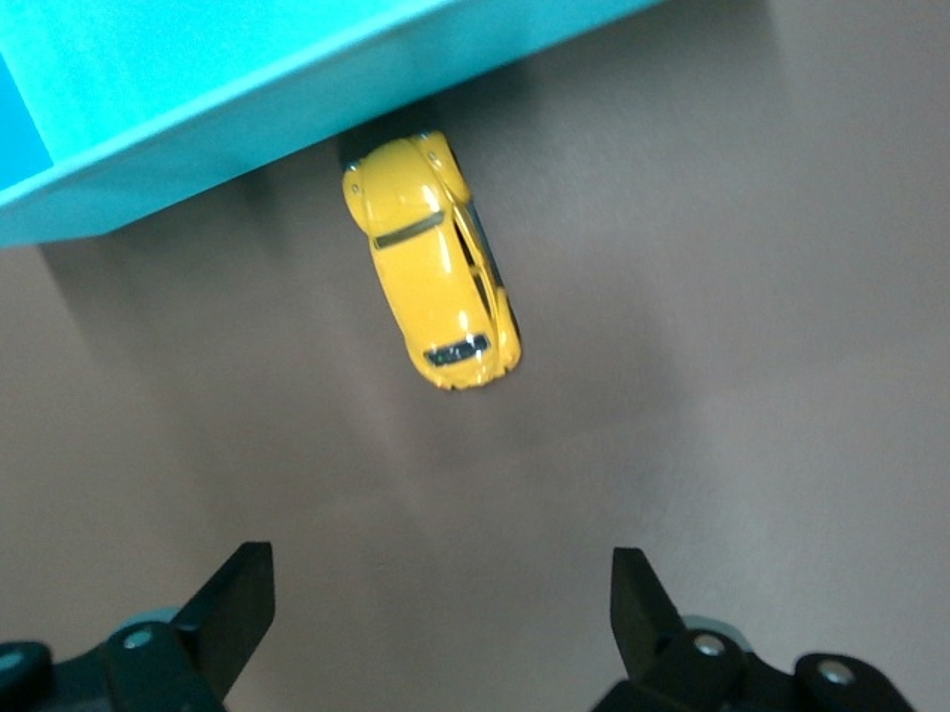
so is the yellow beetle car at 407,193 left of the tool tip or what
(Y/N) Y
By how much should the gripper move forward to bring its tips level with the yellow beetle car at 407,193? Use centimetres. 6.7
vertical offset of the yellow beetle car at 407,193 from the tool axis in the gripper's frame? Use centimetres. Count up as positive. 12.2
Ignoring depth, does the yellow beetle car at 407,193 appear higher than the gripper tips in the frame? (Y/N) Y
